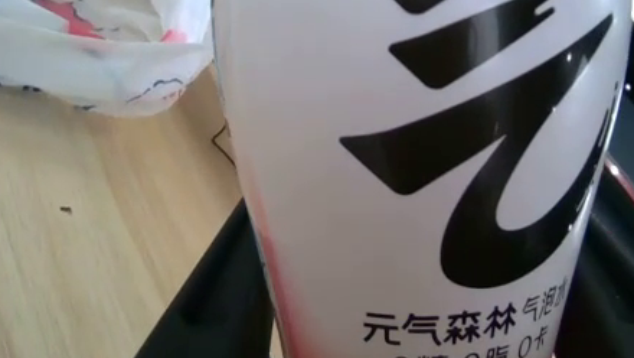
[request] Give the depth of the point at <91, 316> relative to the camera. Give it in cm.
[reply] 20.2 cm.
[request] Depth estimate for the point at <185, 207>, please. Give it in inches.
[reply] 12.9 in.
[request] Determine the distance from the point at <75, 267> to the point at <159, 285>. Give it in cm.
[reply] 4.6 cm.
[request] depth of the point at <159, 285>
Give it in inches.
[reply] 9.9 in.
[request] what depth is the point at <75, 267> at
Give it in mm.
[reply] 213 mm.
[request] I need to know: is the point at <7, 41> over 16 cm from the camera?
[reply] Yes.
